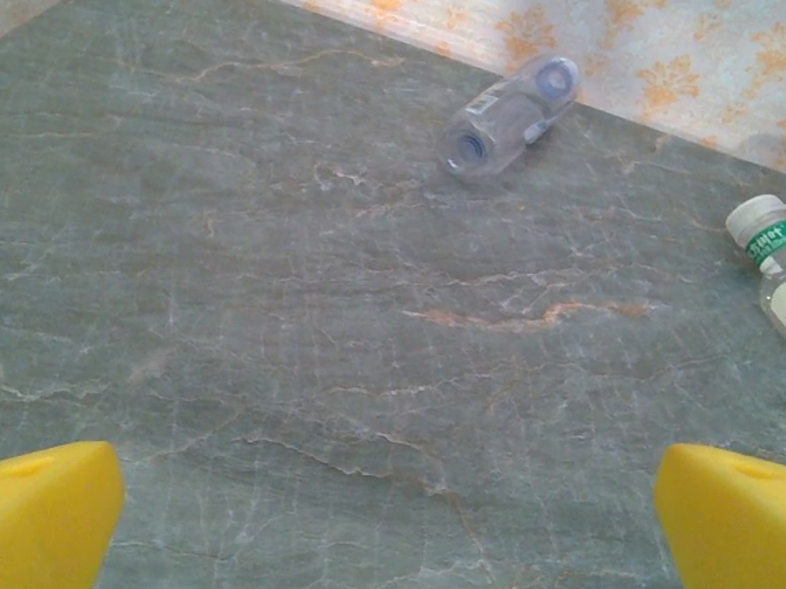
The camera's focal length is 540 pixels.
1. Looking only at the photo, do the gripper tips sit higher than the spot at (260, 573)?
Yes
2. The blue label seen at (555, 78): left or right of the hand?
Right
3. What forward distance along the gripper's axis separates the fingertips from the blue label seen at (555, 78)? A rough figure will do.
41 centimeters
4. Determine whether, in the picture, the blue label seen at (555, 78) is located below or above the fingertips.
Above
